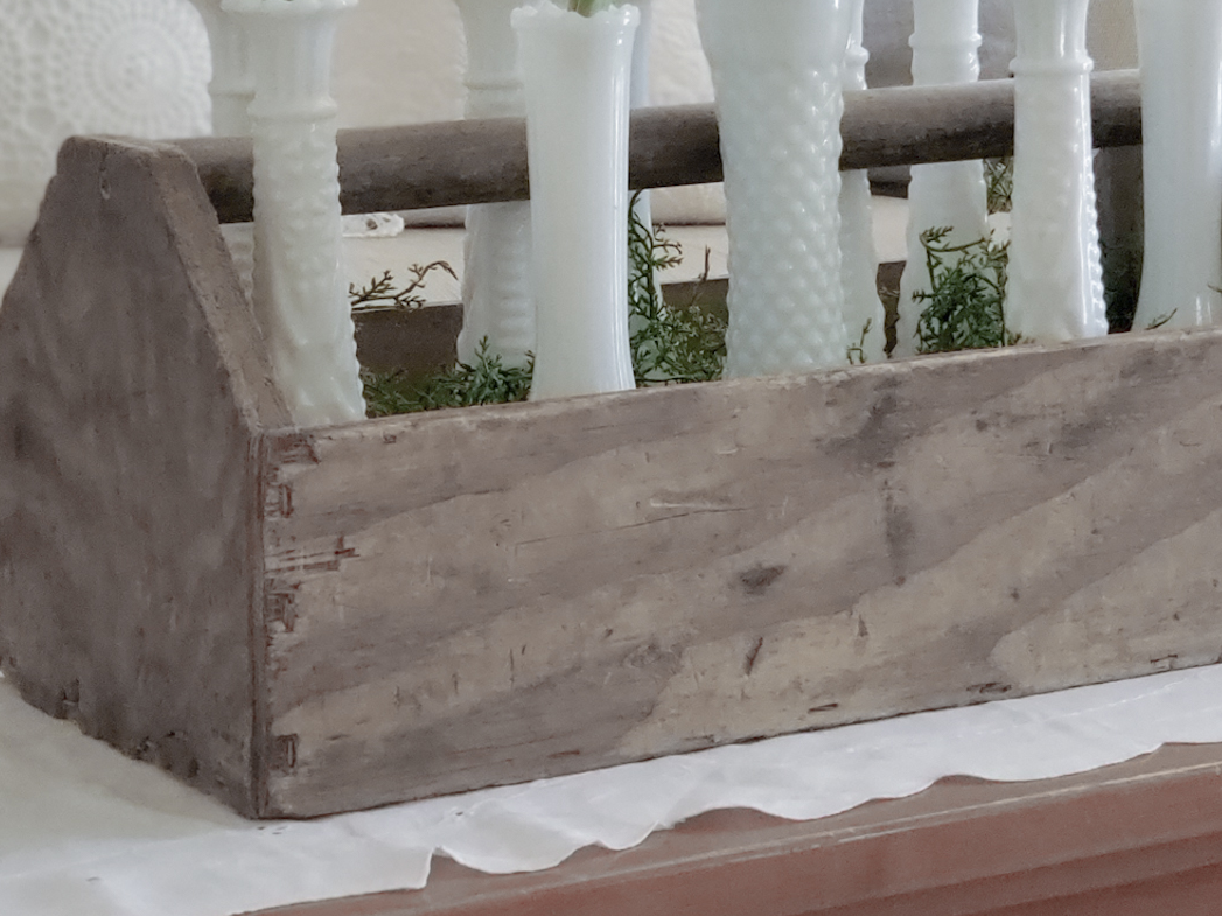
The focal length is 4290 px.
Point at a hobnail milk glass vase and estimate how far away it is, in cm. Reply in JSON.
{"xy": [300, 203], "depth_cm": 178.5}
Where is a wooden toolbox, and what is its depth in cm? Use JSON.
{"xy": [678, 486], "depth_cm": 171.3}
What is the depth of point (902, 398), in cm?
174.6
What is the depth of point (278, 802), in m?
1.66
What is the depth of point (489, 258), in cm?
188.3
